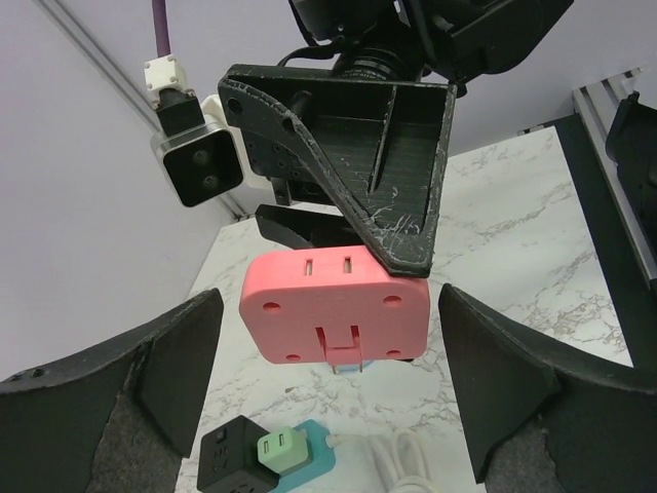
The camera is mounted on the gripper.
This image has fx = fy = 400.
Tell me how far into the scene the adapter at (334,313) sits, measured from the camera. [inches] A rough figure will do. 5 in
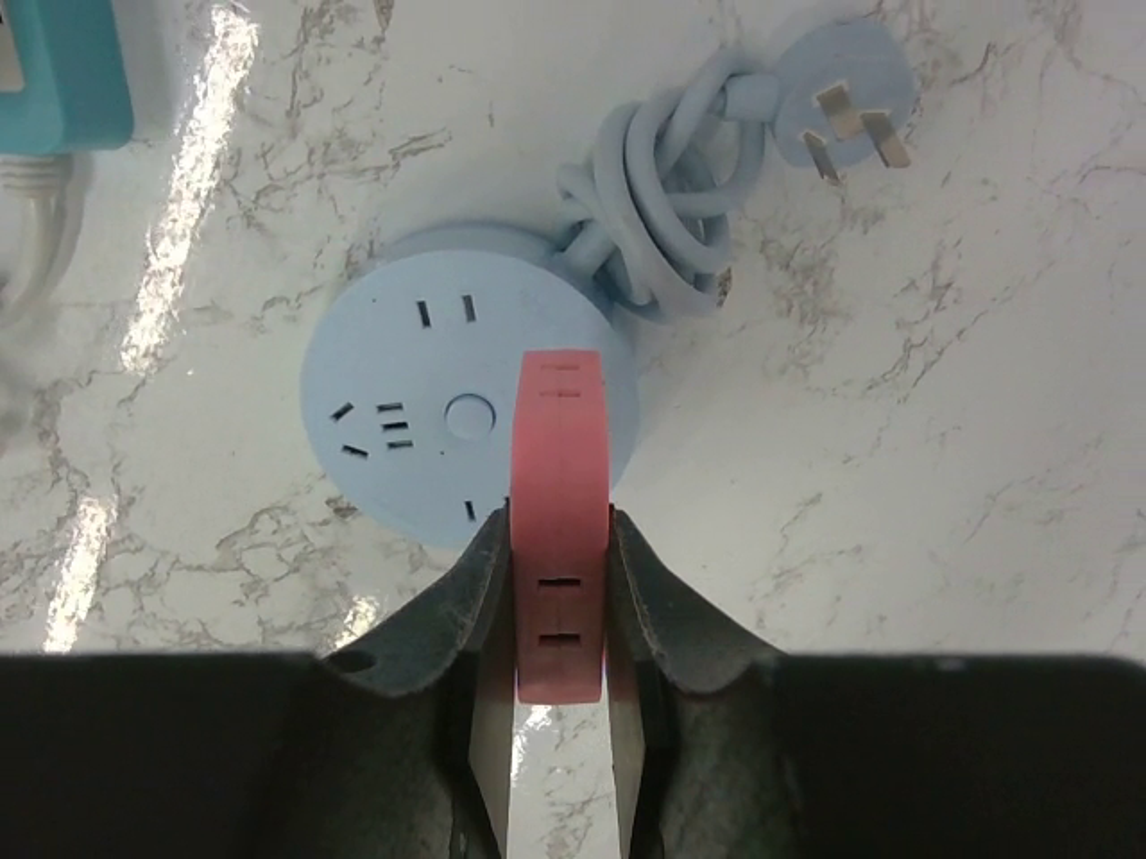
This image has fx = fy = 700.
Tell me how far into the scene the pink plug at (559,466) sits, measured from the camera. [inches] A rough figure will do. 5 in
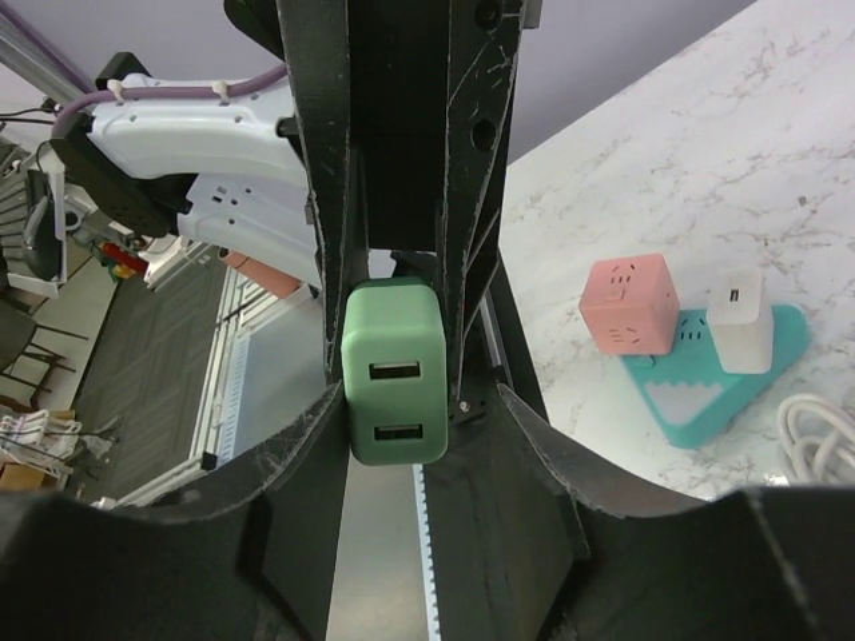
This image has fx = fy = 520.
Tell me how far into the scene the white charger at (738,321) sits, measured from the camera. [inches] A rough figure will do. 14 in
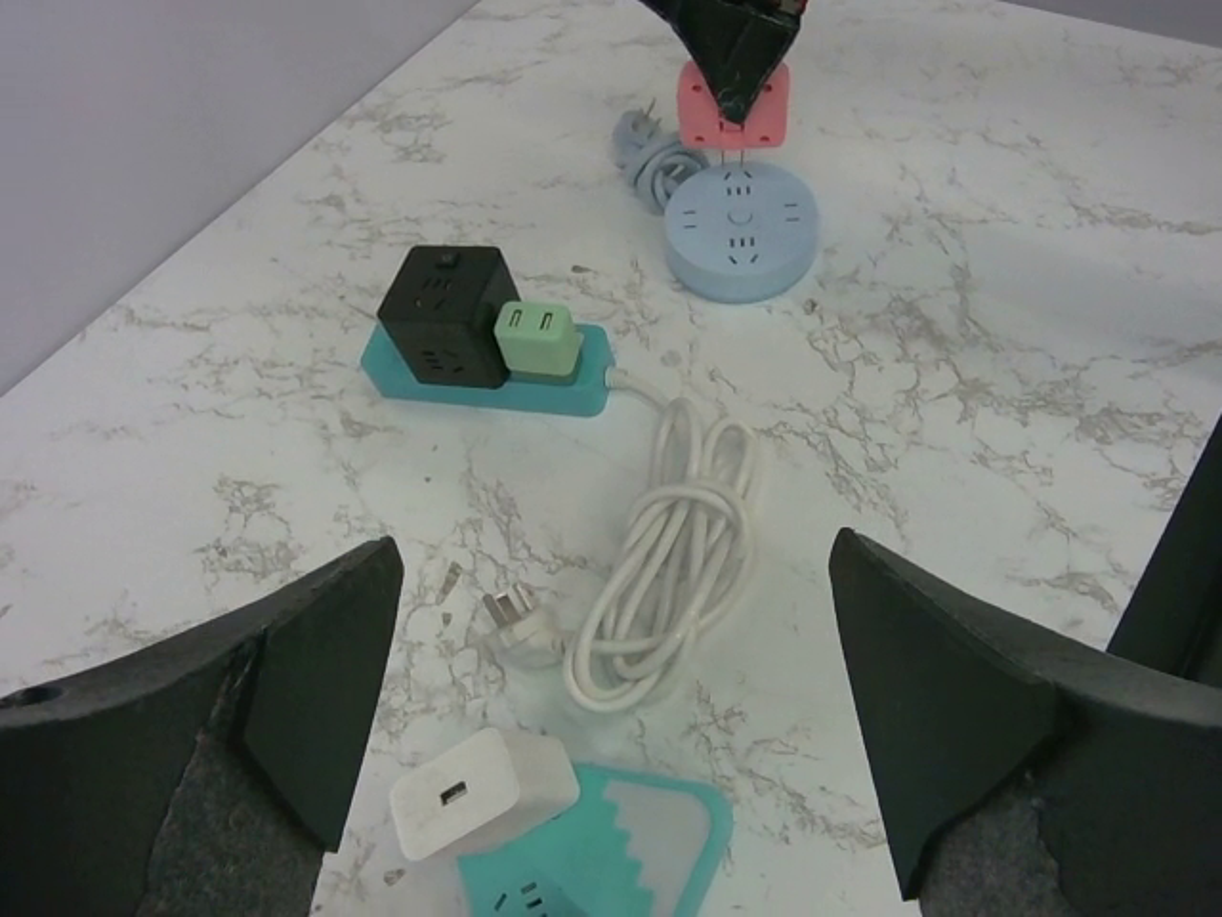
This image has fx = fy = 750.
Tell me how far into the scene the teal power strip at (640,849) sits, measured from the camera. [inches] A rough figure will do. 12 in
